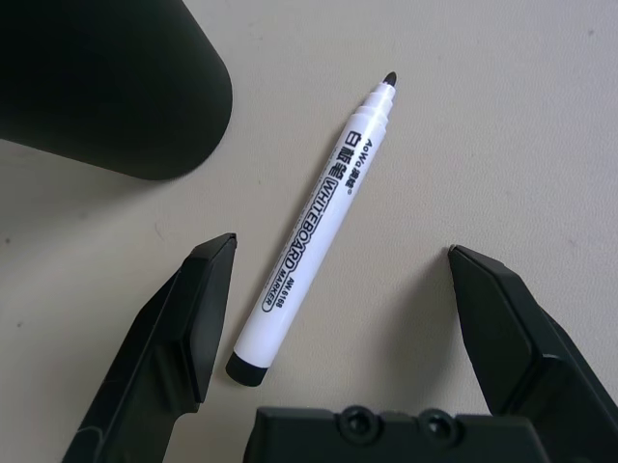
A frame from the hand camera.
Input: what is distance of the surface at (582, 426) to the camera
Reply in plain English.
Output: About 7.1 centimetres from the camera.
Input: Estimate the distance between the camera and the surface at (384, 401). Reply in plain English.
Output: 12.7 centimetres, roughly.
Input: delta depth the surface at (335, 149) vs the surface at (108, 38)? Reply in plain English.
Output: 4.9 centimetres farther.
Input: Is it more than 14 centimetres from the camera to the surface at (398, 418)?
Output: no
Input: What's the camera's distance to the surface at (433, 349)? Reply in plain English.
Output: That's 12.4 centimetres.
Input: How far does the surface at (398, 418) sit from the surface at (582, 426)? Reply in plain English.
Output: I get 4.0 centimetres.
Input: how far is it the surface at (474, 104) to the surface at (384, 401)
Reply in plain English.
Output: 10.5 centimetres or so.
